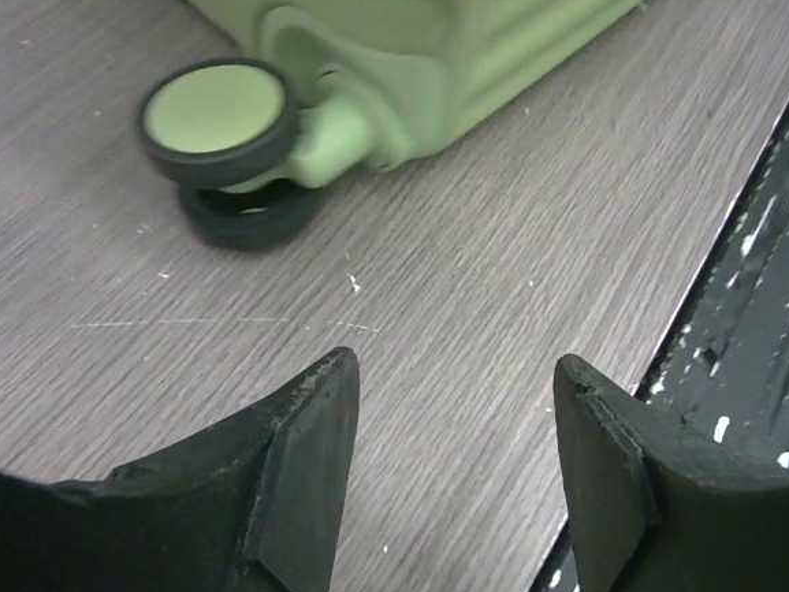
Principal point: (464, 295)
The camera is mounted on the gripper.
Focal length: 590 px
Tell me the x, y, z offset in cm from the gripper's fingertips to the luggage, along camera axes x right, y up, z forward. (-1.9, 9.4, 3.3)
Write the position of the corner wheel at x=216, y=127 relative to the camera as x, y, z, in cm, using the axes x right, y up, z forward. (-8.2, 5.5, 19.5)
